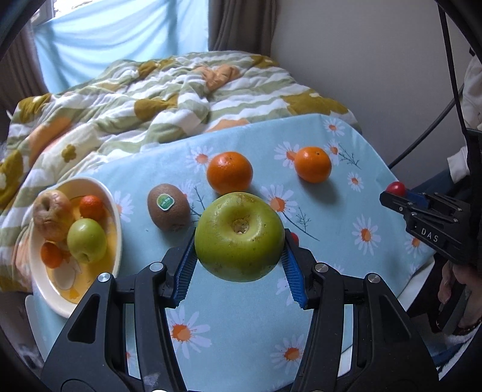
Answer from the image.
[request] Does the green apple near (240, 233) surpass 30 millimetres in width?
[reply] yes
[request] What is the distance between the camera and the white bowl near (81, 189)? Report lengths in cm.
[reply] 20.3 centimetres
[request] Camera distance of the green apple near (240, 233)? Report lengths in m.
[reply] 0.091 metres
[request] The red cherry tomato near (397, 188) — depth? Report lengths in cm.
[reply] 16.7 centimetres
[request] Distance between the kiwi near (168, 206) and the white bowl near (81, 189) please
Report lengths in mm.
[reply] 160 millimetres
